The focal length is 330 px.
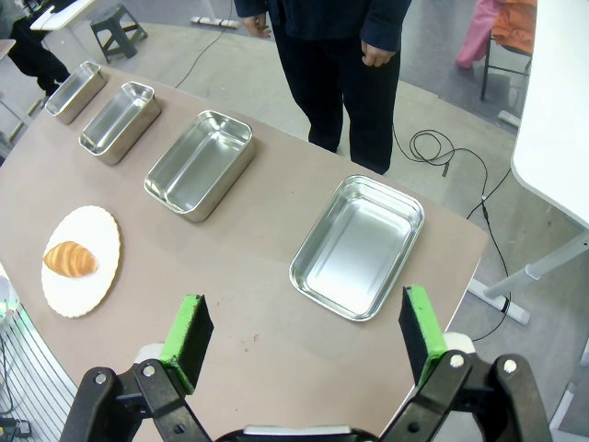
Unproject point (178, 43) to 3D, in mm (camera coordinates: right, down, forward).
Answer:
(-909, -1427, 2197)

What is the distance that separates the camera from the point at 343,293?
454 mm

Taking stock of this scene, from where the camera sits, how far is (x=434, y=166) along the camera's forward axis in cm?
147.2

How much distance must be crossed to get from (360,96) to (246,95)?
3.632 ft

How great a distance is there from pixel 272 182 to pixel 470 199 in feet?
3.912

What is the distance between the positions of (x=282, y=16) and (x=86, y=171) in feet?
1.951

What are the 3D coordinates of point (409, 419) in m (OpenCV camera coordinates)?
(0.029, 0.049, 0.071)

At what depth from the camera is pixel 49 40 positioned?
2.794 meters

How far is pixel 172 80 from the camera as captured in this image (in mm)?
2021

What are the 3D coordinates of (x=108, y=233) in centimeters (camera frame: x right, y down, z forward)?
(-34.5, 1.1, 54.7)

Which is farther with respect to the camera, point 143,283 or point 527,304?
point 527,304

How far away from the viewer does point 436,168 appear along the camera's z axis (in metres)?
1.469

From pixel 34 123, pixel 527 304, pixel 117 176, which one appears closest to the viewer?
pixel 117 176

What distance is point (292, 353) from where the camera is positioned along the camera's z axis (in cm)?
43.2

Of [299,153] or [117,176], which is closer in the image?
[299,153]

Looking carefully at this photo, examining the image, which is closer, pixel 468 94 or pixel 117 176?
pixel 117 176

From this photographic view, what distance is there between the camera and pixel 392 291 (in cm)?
44.2

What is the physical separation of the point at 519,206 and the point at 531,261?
0.879ft

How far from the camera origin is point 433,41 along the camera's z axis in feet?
5.931

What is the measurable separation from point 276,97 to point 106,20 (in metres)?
1.489

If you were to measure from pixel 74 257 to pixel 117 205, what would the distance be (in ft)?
0.434

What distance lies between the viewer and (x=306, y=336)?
43.8 cm

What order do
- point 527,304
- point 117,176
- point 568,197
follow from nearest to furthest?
point 568,197, point 117,176, point 527,304
